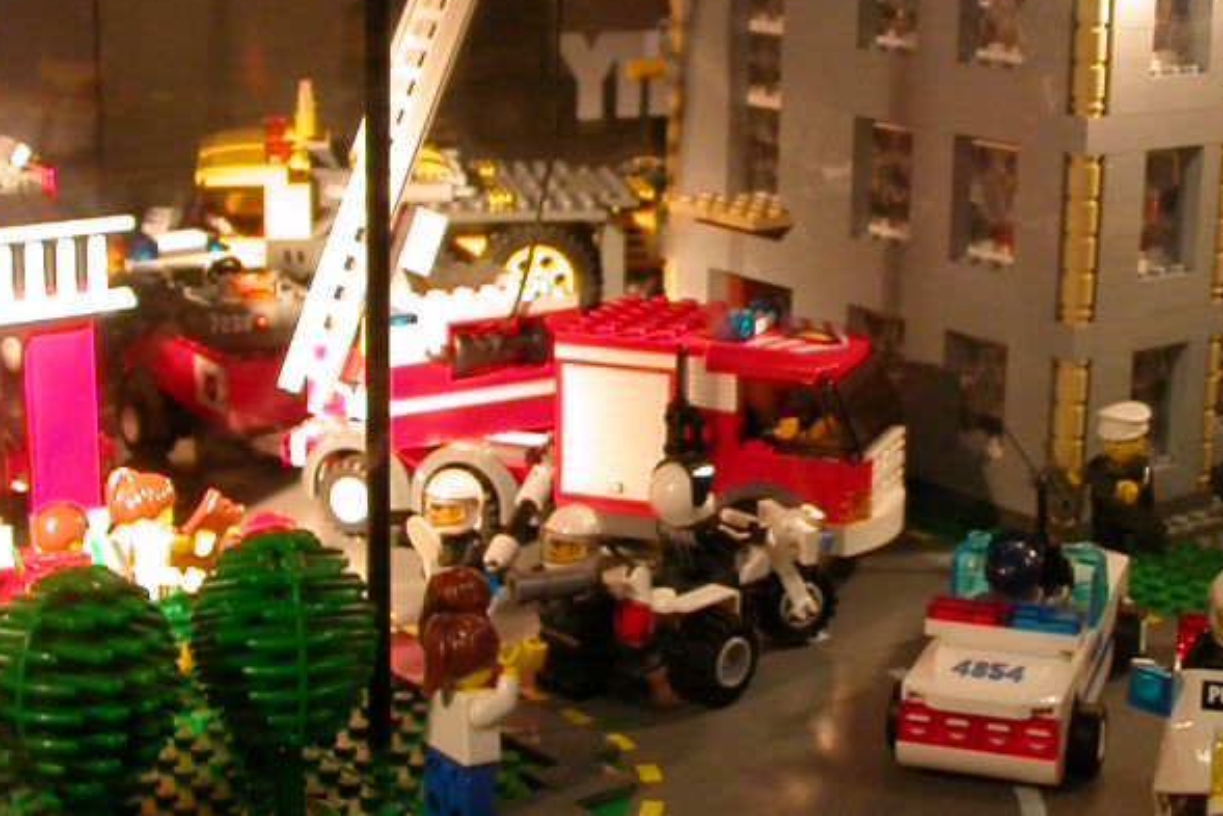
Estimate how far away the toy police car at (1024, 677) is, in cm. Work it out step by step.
Edges: (1025, 537), (981, 779)
Real size ≈ 5.5 cm
Apparent size = √((1025 − 981)² + (779 − 537)²) = 246 px
Focal length ≈ 2270 px
Distance from the camera = focal length × real size ÷ apparent size = 2270 × 5.5 ÷ 246 = 50.8 cm
